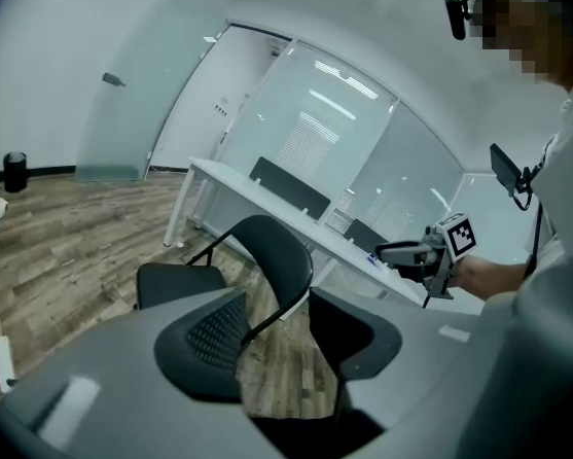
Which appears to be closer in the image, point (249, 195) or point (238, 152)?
point (249, 195)

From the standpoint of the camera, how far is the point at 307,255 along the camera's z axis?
561 millimetres

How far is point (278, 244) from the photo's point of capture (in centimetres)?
61.7

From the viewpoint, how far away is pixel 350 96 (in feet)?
3.779

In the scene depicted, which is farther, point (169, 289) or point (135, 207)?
point (135, 207)

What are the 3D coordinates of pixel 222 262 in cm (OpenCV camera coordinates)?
(-59.1, 32.1, 137.9)

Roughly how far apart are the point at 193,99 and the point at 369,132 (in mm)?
2436

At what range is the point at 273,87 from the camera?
3.775 ft

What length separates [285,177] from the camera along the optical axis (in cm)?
137.8

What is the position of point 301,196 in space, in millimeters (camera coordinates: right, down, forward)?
(147, -313, 1428)

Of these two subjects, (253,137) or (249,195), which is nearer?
(249,195)

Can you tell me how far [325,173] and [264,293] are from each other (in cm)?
124.7

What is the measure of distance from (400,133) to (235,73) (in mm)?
2821

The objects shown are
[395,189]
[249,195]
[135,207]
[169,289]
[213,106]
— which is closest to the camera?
[169,289]

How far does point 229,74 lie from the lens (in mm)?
1801

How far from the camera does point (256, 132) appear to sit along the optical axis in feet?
4.211

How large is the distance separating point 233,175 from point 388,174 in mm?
1473

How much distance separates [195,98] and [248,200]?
222.7 centimetres

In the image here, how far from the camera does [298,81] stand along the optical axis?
112.7 centimetres

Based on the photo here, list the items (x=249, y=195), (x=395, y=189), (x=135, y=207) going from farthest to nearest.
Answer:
(x=395, y=189)
(x=135, y=207)
(x=249, y=195)

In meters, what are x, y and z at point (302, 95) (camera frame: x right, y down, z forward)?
(0.178, -1.272, 1.169)

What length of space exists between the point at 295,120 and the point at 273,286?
141.0cm

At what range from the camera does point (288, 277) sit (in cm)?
53.4
